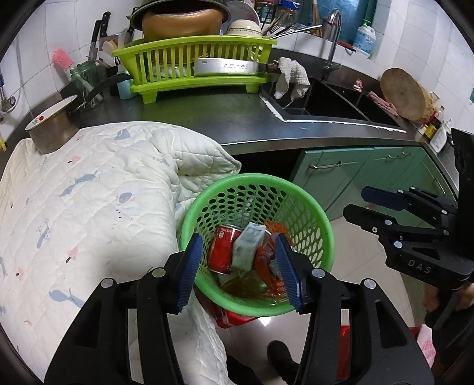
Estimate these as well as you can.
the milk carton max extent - 0.12m
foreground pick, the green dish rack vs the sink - the green dish rack
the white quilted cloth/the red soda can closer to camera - the white quilted cloth
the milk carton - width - 0.05m
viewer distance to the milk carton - 0.37m
